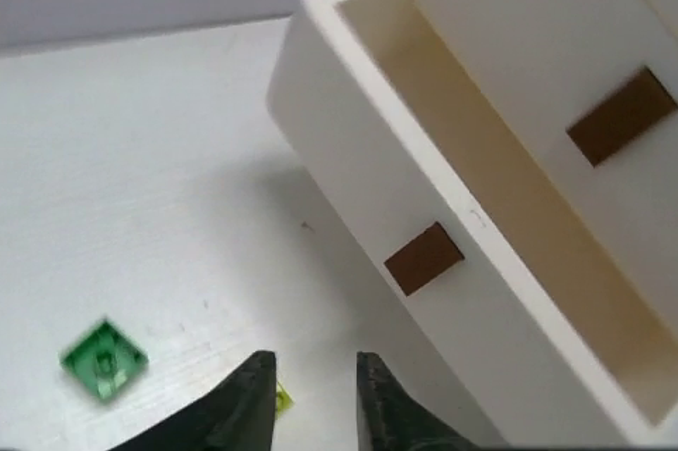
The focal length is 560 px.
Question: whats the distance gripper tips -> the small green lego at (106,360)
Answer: I estimate 19.0 centimetres.

